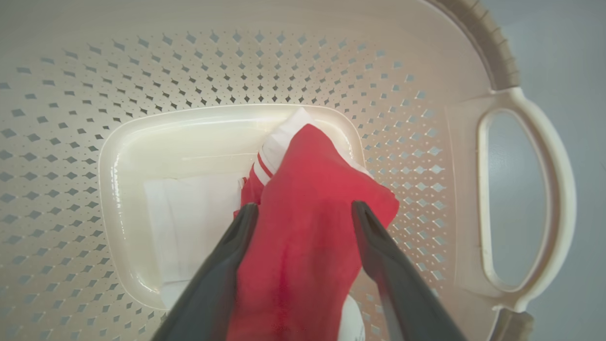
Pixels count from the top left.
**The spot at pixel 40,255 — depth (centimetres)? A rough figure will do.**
15 cm, roughly.

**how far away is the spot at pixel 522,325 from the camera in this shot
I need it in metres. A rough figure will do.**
Close to 0.10 m.

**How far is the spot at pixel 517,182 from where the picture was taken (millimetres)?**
Maybe 274 mm.

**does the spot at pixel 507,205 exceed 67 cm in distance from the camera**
no

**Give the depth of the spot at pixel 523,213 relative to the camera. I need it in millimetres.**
It's 278 mm away.

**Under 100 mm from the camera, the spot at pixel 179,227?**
no

